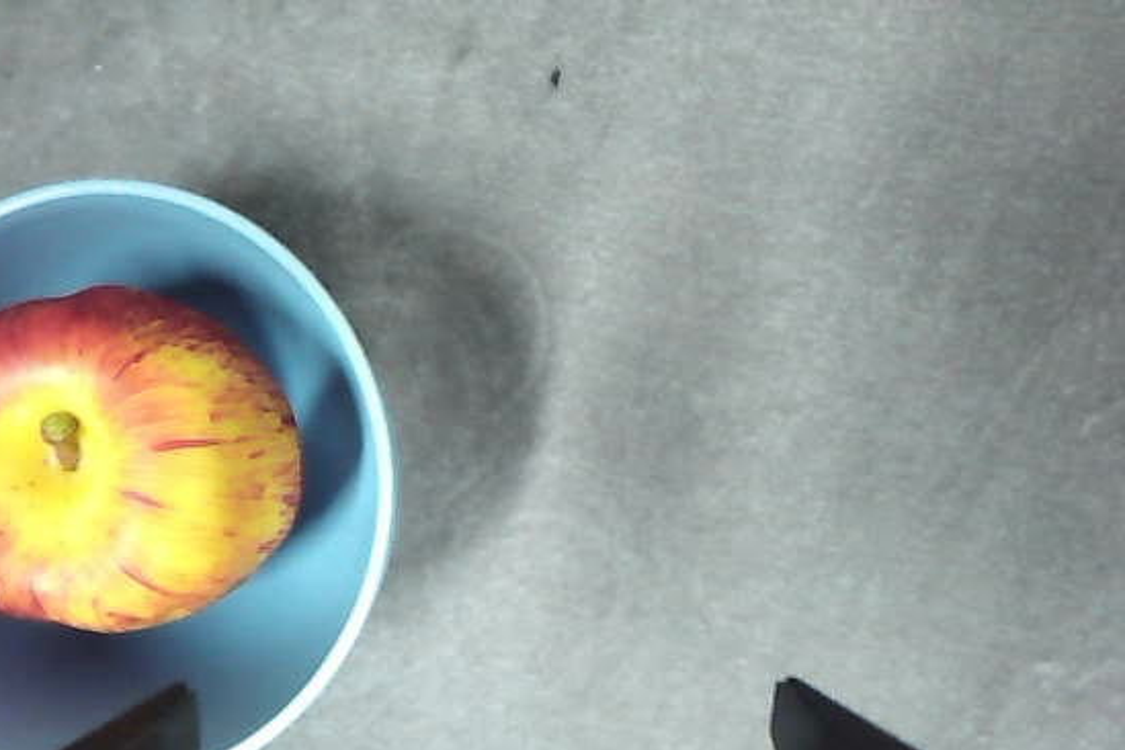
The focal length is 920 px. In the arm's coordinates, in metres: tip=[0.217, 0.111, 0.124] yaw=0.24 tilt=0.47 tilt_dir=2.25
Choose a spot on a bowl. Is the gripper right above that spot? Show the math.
Bowl: pixel (287, 638)
Where the gripper would land: (575, 635)
Gap right in the picture ≈ -0.062 m
Gap up in the picture ≈ 0.001 m
Picture right, in the arm's axes = (cos(yaw), sin(yaw)) = (cos(0.24), sin(0.24)) = (0.971, 0.238)
Picture up, in the arm's axes = (-sin(yaw), cos(yaw)) = (-0.238, 0.971)
Move = gap right * picture right + gap up * picture up = -0.062 * (0.971, 0.238) + 0.001 * (-0.238, 0.971) = (-0.060, -0.014) m
Target = tip + move = (0.217, 0.111) + (-0.060, -0.014) = (0.157, 0.097) m
Length of the move = sqrt((-0.060)^2 + (-0.014)^2) = 0.062 m
Lined up (within 0.02 m)? 0.062 >= 0.02, so no
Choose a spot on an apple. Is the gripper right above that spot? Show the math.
Apple: pixel (103, 457)
Where the gripper would land: (575, 635)
Gap right in the picture ≈ -0.083 m
Gap up in the picture ≈ 0.038 m
Picture right, in the arm's axes = (cos(yaw), sin(yaw)) = (cos(0.24), sin(0.24)) = (0.971, 0.238)
Picture up, in the arm's axes = (-sin(yaw), cos(yaw)) = (-0.238, 0.971)
Move = gap right * picture right + gap up * picture up = -0.083 * (0.971, 0.238) + 0.038 * (-0.238, 0.971) = (-0.090, 0.017) m
Target = tip + move = (0.217, 0.111) + (-0.090, 0.017) = (0.127, 0.128) m
Length of the move = sqrt((-0.090)^2 + 0.017^2) = 0.092 m
Lined up (within 0.02 m)? 0.092 >= 0.02, so no
